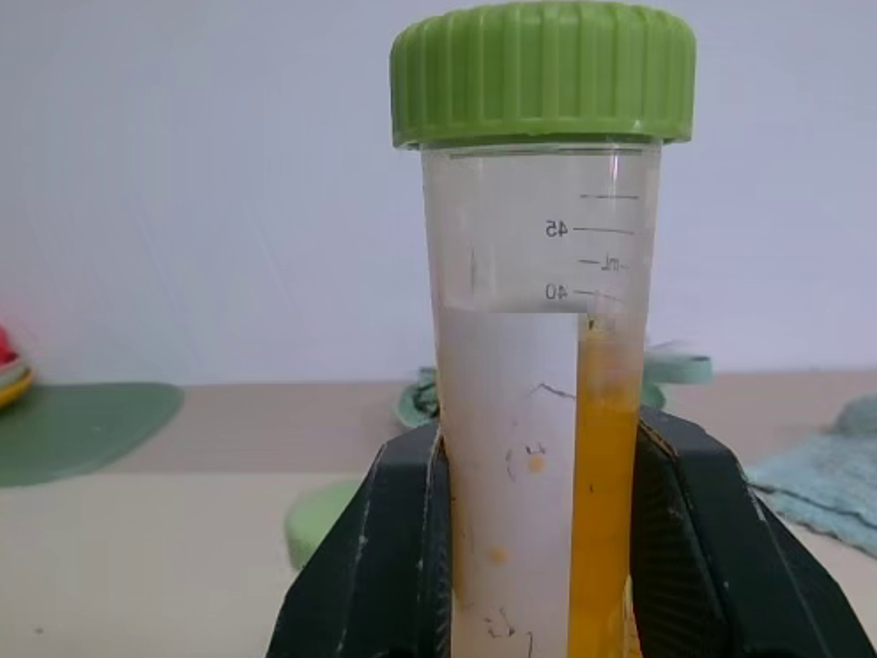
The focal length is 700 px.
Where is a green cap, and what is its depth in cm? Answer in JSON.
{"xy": [550, 66], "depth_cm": 6.4}
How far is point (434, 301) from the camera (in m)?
0.082
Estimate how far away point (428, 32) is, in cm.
6.8
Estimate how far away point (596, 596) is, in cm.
8.4
